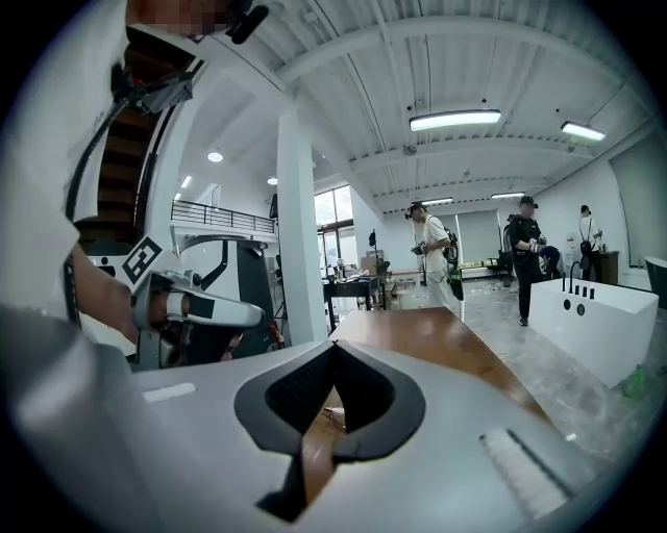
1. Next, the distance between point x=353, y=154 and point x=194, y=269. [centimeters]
approximately 278.8 centimeters
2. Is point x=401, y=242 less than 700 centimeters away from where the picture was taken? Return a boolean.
true
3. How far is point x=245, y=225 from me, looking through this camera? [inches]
approximately 257.9 inches
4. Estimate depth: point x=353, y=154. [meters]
approximately 2.405 meters
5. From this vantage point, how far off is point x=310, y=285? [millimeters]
approximately 1129 millimeters
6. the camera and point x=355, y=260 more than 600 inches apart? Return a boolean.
false
